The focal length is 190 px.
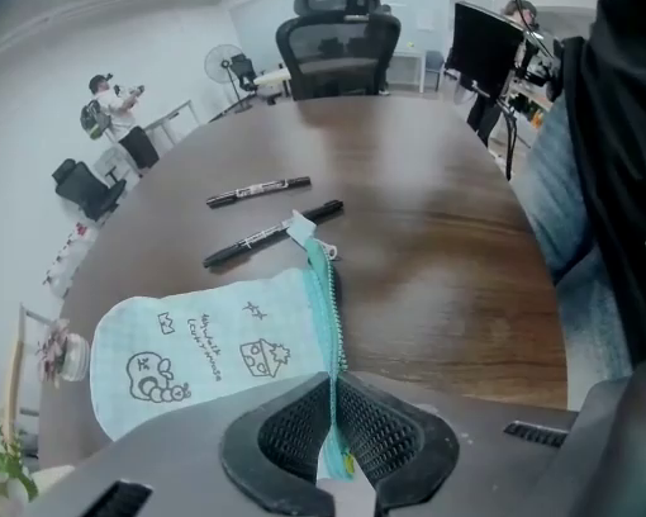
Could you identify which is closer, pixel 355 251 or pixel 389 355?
pixel 389 355

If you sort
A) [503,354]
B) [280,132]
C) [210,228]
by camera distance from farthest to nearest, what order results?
[280,132] > [210,228] > [503,354]

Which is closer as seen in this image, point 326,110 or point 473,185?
point 473,185

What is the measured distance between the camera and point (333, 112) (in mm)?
373

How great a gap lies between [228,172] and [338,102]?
13.76 inches

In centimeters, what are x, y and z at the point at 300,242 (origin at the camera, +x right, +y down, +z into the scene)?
(-2.0, -1.4, 17.3)

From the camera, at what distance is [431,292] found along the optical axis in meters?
0.129

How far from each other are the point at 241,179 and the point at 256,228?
11.4cm

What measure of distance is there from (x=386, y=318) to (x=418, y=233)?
84mm

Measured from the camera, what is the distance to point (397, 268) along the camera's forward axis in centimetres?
14.5

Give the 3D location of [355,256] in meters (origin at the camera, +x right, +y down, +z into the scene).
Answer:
(0.027, -0.002, 0.157)

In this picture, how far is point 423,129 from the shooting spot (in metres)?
0.284

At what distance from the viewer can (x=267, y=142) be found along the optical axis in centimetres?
32.0

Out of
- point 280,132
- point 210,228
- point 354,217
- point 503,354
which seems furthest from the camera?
point 280,132

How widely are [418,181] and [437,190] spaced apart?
0.95 inches

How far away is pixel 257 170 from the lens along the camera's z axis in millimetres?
265

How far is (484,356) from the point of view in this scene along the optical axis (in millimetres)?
95

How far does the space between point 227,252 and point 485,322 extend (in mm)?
224

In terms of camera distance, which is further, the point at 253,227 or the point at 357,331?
the point at 253,227

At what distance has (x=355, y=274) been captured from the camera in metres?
0.147

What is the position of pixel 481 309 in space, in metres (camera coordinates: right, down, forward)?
(0.117, 0.035, 0.113)

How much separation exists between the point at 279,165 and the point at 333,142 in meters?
0.094

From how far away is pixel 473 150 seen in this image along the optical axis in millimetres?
238
